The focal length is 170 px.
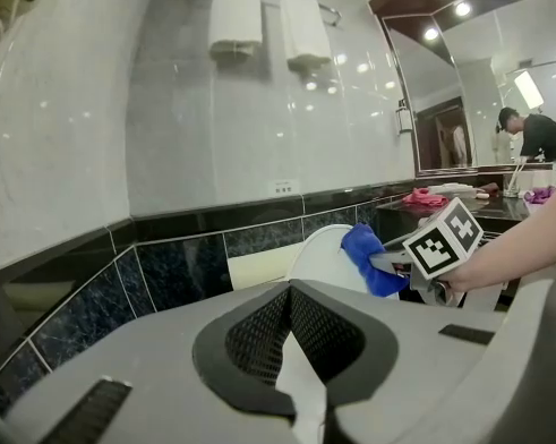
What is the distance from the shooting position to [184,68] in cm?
31.2

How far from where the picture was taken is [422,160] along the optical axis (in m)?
0.683

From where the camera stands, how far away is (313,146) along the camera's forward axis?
1.593 ft

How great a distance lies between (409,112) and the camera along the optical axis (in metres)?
0.550

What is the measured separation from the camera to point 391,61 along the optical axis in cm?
56.6

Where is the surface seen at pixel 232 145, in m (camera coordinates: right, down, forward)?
(-0.119, -0.193, 0.404)

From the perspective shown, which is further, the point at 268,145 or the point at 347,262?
the point at 268,145

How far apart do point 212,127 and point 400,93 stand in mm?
946

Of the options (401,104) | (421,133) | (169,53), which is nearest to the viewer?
(169,53)

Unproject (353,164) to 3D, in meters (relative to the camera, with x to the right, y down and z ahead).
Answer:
(0.274, -0.202, 0.556)

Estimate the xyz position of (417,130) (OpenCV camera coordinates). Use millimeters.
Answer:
(738, -460, 656)

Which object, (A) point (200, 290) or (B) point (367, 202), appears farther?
(B) point (367, 202)

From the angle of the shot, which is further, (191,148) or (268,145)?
(268,145)

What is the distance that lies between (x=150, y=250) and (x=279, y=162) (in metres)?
0.410

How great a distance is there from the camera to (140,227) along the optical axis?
0.361 metres

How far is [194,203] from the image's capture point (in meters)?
0.399

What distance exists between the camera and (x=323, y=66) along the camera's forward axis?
0.444m

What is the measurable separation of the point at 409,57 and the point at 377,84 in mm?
421

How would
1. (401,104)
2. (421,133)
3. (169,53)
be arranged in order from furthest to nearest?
(421,133) → (401,104) → (169,53)

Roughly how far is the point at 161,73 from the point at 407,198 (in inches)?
39.31

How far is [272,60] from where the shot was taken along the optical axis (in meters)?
0.385

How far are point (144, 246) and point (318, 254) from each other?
1.343 feet

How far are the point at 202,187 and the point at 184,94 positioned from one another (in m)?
0.247
